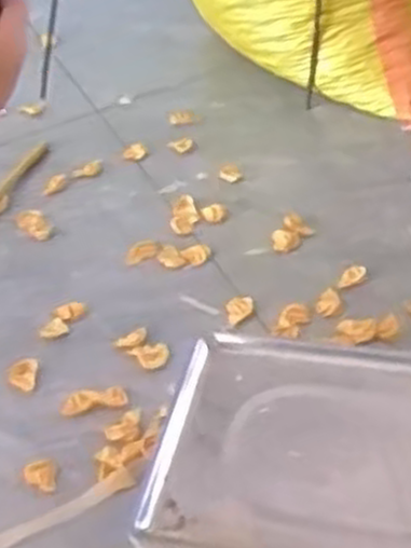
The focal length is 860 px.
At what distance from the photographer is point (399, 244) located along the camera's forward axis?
45.93 inches

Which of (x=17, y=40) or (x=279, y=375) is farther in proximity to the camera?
(x=279, y=375)

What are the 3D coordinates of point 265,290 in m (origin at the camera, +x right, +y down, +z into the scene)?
(0.079, 0.020, 1.136)

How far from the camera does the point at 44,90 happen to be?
149.4cm

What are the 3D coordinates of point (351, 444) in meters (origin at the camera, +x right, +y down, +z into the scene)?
(0.135, 0.156, 0.825)

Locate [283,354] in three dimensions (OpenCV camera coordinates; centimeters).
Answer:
(8.1, 8.1, 91.1)

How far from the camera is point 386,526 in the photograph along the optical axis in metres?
0.767

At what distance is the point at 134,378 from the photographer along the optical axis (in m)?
1.045

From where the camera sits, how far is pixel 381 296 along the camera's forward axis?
3.692 feet

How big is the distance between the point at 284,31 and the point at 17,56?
858 millimetres

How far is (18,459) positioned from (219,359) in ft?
0.849

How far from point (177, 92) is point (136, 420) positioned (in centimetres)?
67.5

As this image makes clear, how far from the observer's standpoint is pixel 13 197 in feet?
4.348

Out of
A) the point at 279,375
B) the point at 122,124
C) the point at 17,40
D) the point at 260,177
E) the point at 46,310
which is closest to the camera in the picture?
the point at 17,40

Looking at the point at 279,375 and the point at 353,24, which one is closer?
the point at 279,375

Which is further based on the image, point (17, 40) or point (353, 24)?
point (353, 24)

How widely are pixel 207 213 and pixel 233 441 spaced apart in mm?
462

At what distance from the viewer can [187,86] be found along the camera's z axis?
4.832 ft

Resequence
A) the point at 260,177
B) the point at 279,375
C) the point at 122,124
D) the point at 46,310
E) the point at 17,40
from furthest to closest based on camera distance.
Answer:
the point at 122,124, the point at 260,177, the point at 46,310, the point at 279,375, the point at 17,40

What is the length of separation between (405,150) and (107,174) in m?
0.466

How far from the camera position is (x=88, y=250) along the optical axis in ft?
4.027

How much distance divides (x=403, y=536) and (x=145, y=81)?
0.990 metres

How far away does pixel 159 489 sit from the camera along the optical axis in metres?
0.808
